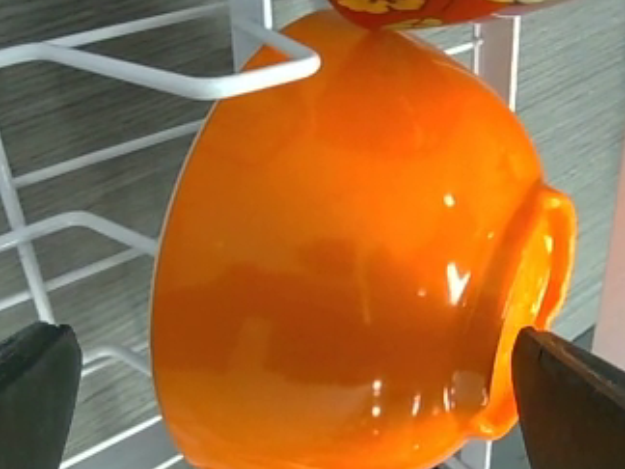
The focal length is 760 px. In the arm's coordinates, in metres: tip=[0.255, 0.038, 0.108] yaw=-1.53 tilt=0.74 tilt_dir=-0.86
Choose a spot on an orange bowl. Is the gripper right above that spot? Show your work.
Orange bowl: pixel (367, 232)
Where the gripper would land: (293, 343)
Offset right in the image ≈ 0.009 m
Offset up in the image ≈ 0.026 m
Image right, in the arm's axes = (cos(yaw), sin(yaw)) = (cos(-1.53), sin(-1.53)) = (0.041, -0.999)
Image up, in the arm's axes = (-sin(yaw), cos(yaw)) = (0.999, 0.041)
Move = offset right × image right + offset up × image up = 0.009 × (0.041, -0.999) + 0.026 × (0.999, 0.041) = (0.026, -0.008) m
Target = tip + move = (0.255, 0.038) + (0.026, -0.008) = (0.281, 0.030) m
Distance to move = √(0.026² + (-0.008)²) = 0.027 m
Lined up (within 0.02 m)? 0.027 ≥ 0.02, so no
